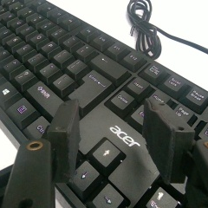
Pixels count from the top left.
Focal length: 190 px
Question: the Acer logo at (124, 134) further from lens than the surface at (147, 75)
A: No B: Yes
Answer: A

Question: Find the distance between the surface at (87, 165) and the Acer logo at (124, 134).
A: 3.3 centimeters B: 5.5 centimeters
Answer: A

Question: Looking at this photo, what's the depth of the surface at (199, 113)?
A: 1.5 centimeters B: 3.2 centimeters C: 6.6 centimeters D: 13.9 centimeters
Answer: D

Question: Is it the surface at (121, 127) or the surface at (206, 23) that's farther from the camera?
A: the surface at (121, 127) B: the surface at (206, 23)
Answer: B

Question: What's the z-distance of the surface at (87, 165) from the camera?
A: 11.4 centimeters B: 21.5 centimeters C: 6.1 centimeters
Answer: A

